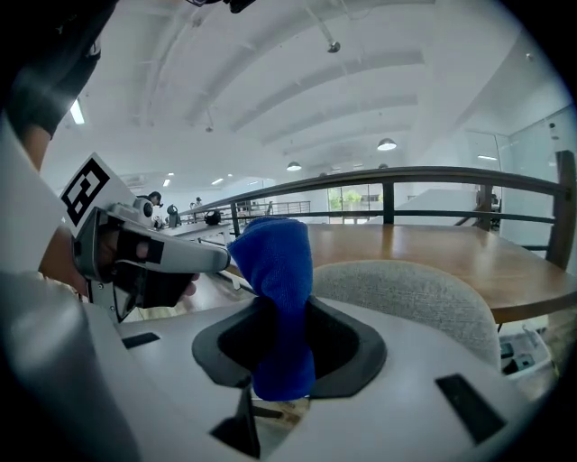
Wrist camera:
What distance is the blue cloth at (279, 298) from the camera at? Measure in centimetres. That's 9.1 cm.
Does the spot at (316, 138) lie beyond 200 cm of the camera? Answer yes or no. yes
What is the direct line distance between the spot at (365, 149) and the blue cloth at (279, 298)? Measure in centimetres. About 649.1 cm, straight-line.
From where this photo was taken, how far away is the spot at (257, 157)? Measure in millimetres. Looks like 5136 mm.
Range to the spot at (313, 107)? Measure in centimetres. It's about 308.3 cm away.
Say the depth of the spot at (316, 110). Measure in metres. Roughly 3.183 m from the viewpoint.
